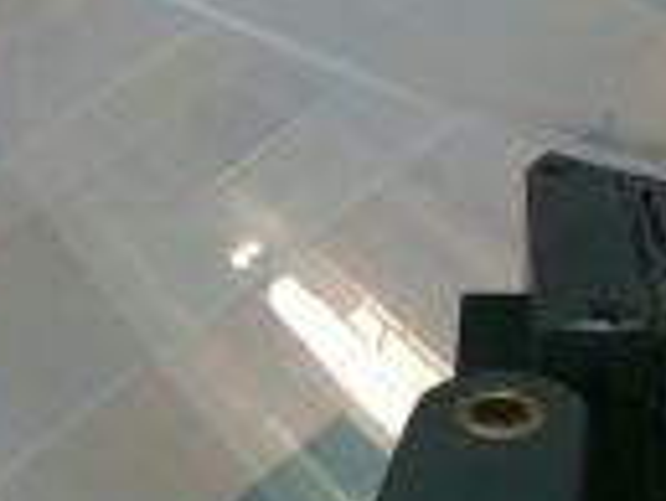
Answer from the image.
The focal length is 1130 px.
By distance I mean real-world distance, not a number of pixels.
| dist the spot at 188,436 to the spot at 653,333 | 28.2 cm. |
| measured depth of the spot at 234,348 | 36.4 cm. |
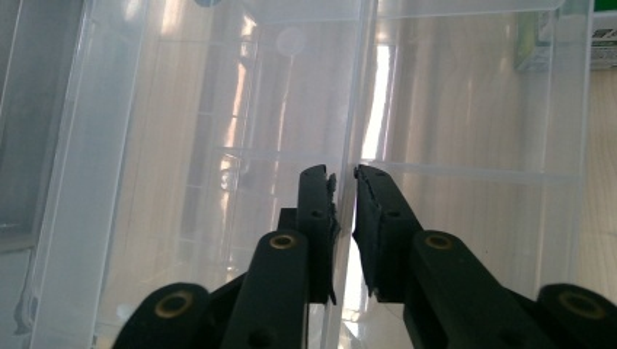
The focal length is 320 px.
| dist the spot at 598,217 to the spot at 595,128 | 6.6 cm. |
| measured depth of the spot at 592,127 | 23.6 cm. |
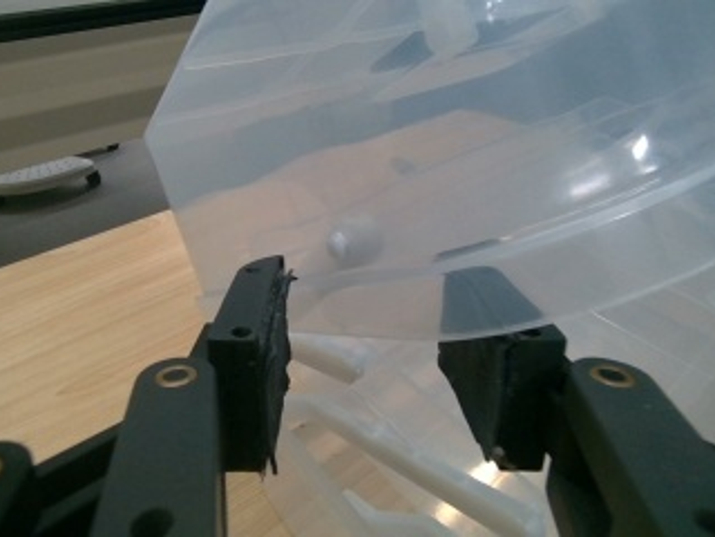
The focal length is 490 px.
| dist the spot at 50,81 to the spot at 465,379 | 143.1 cm. |
| measured depth of the spot at 50,173 | 165.1 cm. |
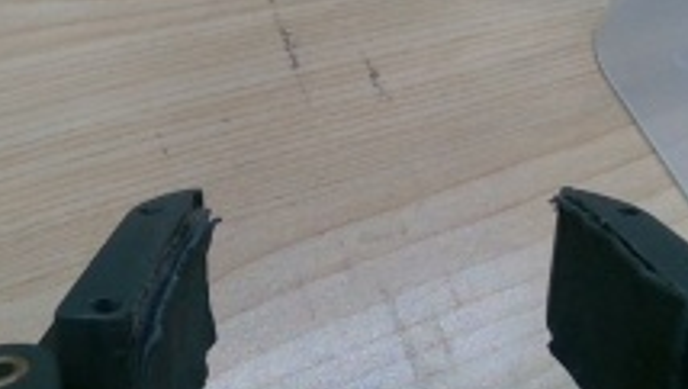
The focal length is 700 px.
| dist the spot at 165,387 to the spot at 377,24 | 15.8 cm. |
| measured depth of the spot at 377,24 | 21.5 cm. |
